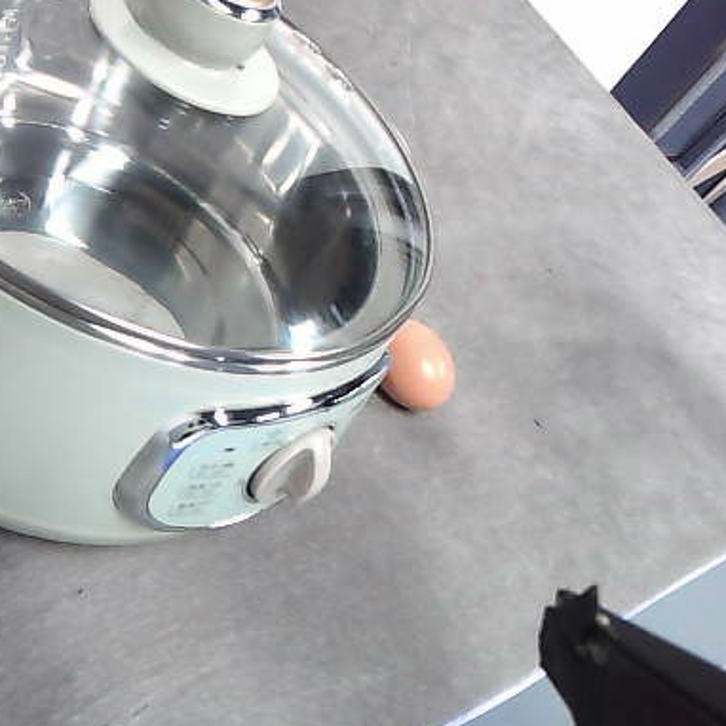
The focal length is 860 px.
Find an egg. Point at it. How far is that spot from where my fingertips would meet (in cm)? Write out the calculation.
Where the fingertips would meet: pixel (258, 623), depth ≈ 13.3 cm
Egg: pixel (417, 365), depth ≈ 50.2 cm
Ahead = object depth - fingertip depth = 50.2 - 13.3 = 36.9 cm
Right of the fingertips ≈ 9.2 cm
Down from the fingertips ≈ -7.6 cm
Distance = sqrt(ahead^2 + right^2 + down^2) = sqrt(36.9^2 + 9.2^2 + (-7.6)^2) = 38.8 cm
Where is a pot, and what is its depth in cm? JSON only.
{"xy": [19, 373], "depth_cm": 26.2}
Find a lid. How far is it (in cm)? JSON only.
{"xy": [133, 164], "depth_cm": 40.4}
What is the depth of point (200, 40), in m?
0.279
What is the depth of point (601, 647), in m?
0.115
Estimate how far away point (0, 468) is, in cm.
29.5
